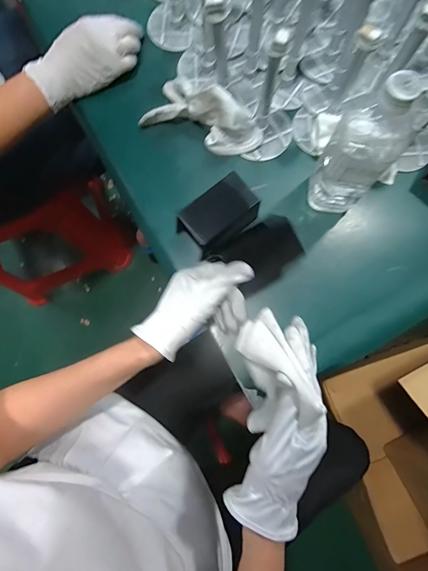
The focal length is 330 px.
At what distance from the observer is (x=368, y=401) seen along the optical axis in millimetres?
764

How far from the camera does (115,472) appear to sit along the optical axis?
0.401 m

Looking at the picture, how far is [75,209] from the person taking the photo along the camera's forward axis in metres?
1.143

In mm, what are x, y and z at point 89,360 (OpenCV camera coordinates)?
(-142, 85, 373)

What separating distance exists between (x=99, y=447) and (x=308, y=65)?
2.051 feet

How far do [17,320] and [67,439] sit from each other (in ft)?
3.151

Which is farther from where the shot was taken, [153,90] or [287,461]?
[153,90]

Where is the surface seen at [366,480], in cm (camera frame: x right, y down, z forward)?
(34.1, 43.6, 73.4)

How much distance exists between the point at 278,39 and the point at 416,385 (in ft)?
1.724

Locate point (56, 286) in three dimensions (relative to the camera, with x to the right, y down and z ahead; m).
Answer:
(-0.544, 0.005, 1.136)

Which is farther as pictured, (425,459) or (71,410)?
(425,459)

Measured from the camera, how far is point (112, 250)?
119.0 cm

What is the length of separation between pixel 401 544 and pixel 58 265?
4.179 ft

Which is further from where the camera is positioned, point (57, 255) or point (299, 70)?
point (57, 255)

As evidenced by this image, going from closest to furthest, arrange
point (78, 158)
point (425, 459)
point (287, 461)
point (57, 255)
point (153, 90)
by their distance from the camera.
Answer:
1. point (287, 461)
2. point (153, 90)
3. point (78, 158)
4. point (425, 459)
5. point (57, 255)

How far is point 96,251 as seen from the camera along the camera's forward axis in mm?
1172

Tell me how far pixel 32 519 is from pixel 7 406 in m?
0.159

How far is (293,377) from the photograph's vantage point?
28.5 cm

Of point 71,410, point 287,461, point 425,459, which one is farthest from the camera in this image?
point 425,459

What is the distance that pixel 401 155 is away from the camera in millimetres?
475

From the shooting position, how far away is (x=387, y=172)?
18.47 inches

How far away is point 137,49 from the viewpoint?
50.6cm

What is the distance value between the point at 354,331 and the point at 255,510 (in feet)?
0.819
